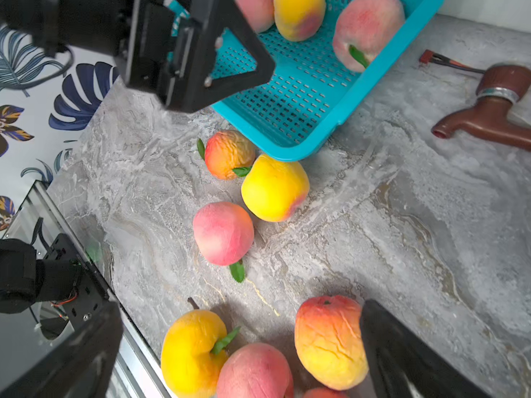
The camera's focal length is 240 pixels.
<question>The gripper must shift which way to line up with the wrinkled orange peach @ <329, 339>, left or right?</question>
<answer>right</answer>
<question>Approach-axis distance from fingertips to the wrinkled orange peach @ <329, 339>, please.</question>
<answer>approx. 0.067 m</answer>
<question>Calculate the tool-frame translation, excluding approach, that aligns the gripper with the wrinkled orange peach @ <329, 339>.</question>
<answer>right: 0.073 m; down: 0.123 m</answer>
